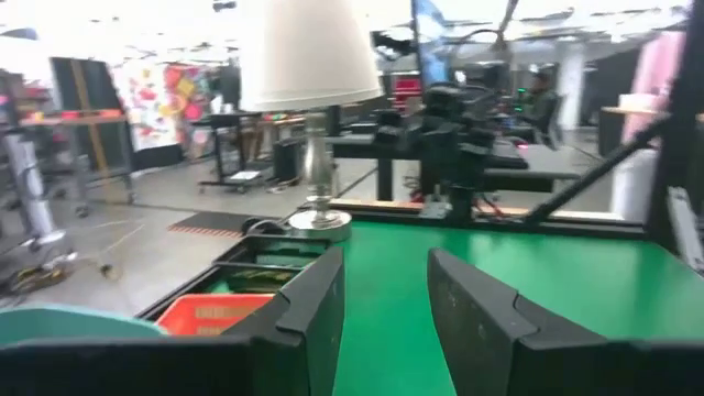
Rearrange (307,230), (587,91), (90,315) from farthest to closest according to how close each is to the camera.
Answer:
(587,91)
(307,230)
(90,315)

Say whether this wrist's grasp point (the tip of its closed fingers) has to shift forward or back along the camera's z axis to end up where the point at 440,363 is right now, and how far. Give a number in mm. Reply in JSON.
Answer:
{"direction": "forward", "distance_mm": 260}

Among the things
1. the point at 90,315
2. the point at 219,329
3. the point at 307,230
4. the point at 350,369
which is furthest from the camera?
the point at 307,230

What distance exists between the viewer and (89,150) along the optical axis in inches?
154.80

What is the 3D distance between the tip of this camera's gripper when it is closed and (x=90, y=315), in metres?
0.260

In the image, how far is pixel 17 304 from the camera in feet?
6.907

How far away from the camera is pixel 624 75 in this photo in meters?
4.051

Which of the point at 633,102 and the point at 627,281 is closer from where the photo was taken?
the point at 627,281

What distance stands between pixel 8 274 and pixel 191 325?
9.735 ft

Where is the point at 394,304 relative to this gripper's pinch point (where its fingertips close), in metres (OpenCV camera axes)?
(0.043, 0.120, 0.371)

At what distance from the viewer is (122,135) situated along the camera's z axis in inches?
162.84

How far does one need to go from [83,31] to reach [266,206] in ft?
11.199

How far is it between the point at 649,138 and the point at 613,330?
40.7cm

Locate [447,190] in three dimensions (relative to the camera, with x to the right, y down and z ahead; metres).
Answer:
(0.198, -0.022, 0.766)

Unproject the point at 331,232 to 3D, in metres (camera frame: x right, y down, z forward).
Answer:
(-0.046, 0.061, 0.695)

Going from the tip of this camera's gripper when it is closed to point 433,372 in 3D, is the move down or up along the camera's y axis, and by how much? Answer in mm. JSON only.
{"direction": "down", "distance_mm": 154}

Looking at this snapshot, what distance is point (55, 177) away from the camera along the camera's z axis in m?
3.916

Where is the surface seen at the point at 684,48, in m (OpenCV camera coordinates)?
(0.536, -0.248, 0.574)

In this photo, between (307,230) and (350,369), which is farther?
(307,230)

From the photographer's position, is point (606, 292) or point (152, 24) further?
point (152, 24)

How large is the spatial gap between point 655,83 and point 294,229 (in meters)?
3.915

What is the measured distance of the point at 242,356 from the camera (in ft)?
0.114

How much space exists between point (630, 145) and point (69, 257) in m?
3.366

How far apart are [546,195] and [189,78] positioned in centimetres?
572.5

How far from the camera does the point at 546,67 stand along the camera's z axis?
4684 millimetres

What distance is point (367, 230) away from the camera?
29.79 inches

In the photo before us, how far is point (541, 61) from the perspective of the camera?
4714 mm
